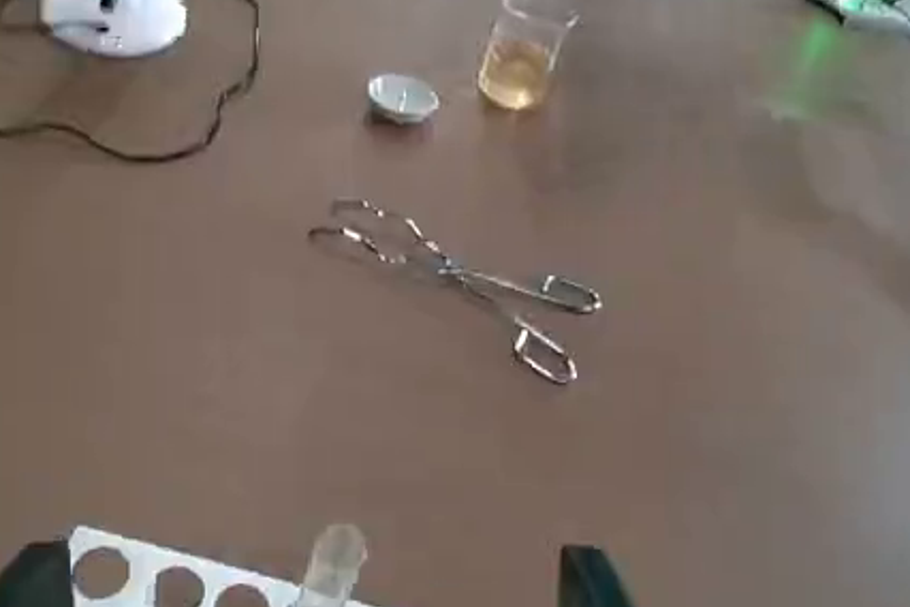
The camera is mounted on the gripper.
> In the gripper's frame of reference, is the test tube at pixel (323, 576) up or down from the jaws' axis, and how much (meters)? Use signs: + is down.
0.076
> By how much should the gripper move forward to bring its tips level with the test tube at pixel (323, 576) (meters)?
0.144
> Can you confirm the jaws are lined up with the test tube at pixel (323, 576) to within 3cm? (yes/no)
No.
